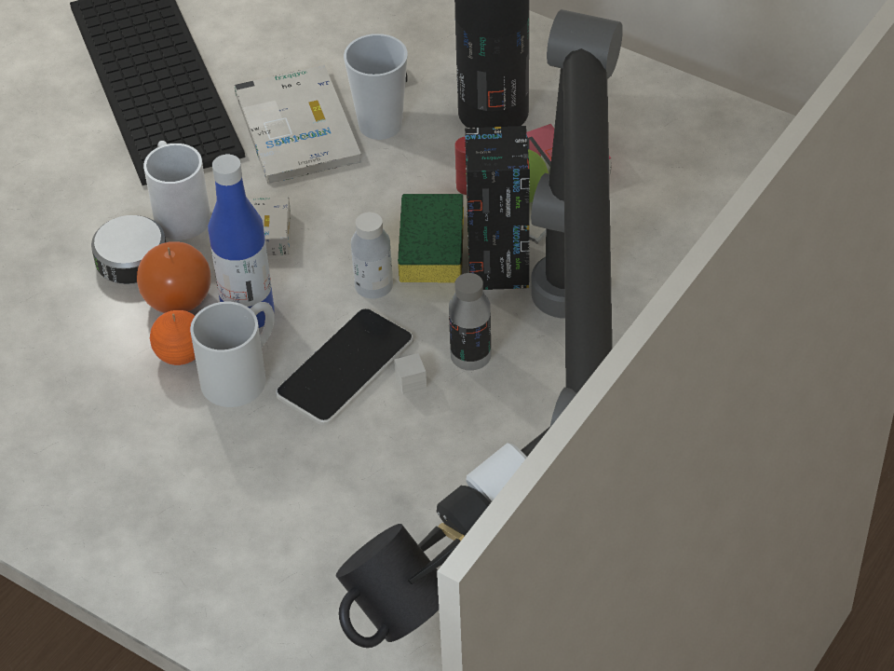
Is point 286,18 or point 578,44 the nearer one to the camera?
point 578,44

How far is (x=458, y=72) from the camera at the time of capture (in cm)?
248.5

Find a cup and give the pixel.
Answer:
(377,83)

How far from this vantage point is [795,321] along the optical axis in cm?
214.0

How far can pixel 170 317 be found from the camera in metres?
2.26

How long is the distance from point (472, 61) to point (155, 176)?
1.306 feet

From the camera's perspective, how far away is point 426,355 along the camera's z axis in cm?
229.0

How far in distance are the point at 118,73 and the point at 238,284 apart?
1.528 ft

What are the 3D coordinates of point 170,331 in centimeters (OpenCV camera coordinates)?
(-30.2, -0.5, 225.1)

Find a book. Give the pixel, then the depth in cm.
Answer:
[297, 124], 252.4 cm

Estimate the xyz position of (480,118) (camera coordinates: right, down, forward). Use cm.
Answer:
(4.1, -26.4, 250.7)

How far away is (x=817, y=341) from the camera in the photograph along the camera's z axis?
2258mm

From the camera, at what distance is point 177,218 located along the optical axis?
2393mm

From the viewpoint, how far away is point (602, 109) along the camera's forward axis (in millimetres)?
2078

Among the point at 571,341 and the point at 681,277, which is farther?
the point at 571,341

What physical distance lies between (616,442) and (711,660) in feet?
2.49

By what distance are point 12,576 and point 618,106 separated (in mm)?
949

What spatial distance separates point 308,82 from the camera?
2575mm

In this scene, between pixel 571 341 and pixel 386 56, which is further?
pixel 386 56
